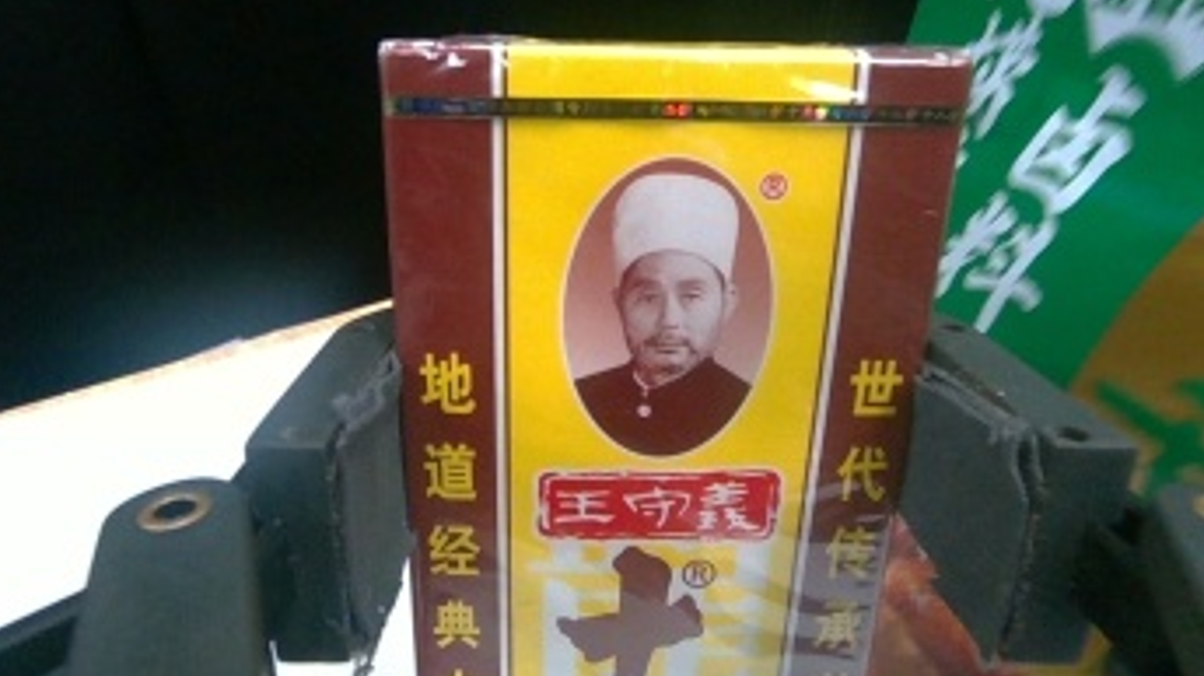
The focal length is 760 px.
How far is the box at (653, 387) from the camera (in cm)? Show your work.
Actual size ≈ 5.6 cm
Edges: (404, 387), (911, 387)
Apparent size = 911 − 404 = 507 px
Depth = focal length × actual size / apparent size = 760 × 5.6 / 507 = 8.4 cm
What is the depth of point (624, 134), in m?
0.076
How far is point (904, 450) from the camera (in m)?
0.086
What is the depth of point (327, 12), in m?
1.031
